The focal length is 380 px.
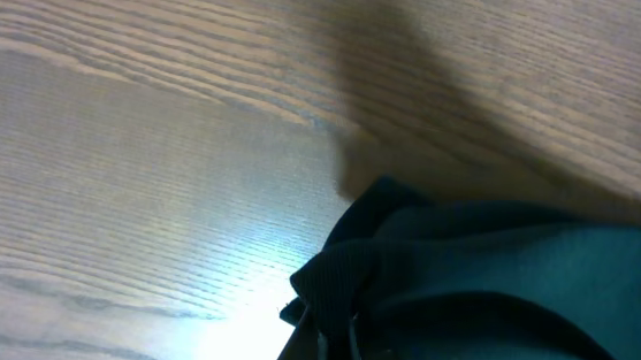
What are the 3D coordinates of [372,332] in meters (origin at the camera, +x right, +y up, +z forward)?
(0.010, -0.030, 0.073)

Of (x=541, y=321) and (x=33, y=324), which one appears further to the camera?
(x=33, y=324)

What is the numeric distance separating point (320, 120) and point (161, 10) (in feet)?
0.53

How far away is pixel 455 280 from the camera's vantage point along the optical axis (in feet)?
0.98

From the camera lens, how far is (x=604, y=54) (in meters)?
0.32

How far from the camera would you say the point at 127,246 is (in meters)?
0.33

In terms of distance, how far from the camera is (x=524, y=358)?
310 mm

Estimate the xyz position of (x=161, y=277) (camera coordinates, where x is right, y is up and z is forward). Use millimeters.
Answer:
(-139, -86, 332)

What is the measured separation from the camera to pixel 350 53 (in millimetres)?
324

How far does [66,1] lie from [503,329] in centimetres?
46.2

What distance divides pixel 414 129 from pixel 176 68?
0.21 m

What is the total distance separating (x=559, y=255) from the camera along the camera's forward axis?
0.30 metres

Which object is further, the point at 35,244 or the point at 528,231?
the point at 35,244

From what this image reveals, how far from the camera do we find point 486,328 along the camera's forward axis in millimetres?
309

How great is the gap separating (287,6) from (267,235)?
0.650ft

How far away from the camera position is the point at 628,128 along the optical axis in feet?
1.07

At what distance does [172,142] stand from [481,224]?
27.4 centimetres

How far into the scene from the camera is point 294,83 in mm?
325

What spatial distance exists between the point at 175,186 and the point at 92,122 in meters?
0.09

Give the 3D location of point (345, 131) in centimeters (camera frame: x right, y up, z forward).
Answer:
(2.3, 4.2, 32.7)
